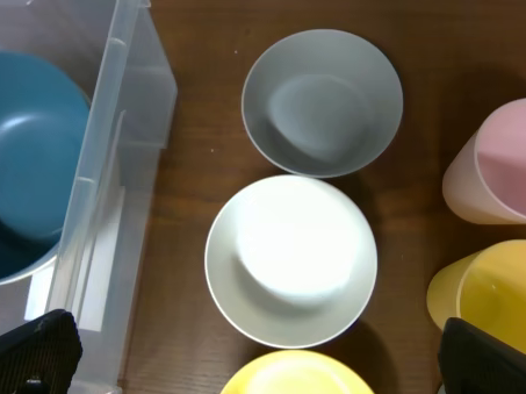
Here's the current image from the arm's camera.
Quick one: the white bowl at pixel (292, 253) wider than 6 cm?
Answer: Yes.
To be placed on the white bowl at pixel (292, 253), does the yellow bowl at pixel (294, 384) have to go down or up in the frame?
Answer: Up.
